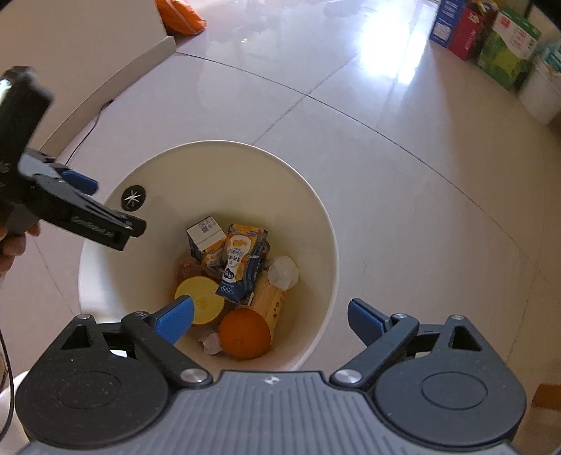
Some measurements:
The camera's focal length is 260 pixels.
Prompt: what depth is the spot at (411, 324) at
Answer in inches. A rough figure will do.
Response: Depth: 3 inches.

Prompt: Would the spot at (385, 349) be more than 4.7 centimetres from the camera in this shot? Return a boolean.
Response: true

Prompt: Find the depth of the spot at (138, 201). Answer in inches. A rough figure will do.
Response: Somewhere near 9 inches.

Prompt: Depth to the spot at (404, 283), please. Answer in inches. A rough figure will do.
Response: Approximately 17 inches.

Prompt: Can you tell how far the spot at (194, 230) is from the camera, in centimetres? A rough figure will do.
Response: The depth is 32 centimetres.

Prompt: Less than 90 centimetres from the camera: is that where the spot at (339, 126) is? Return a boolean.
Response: true

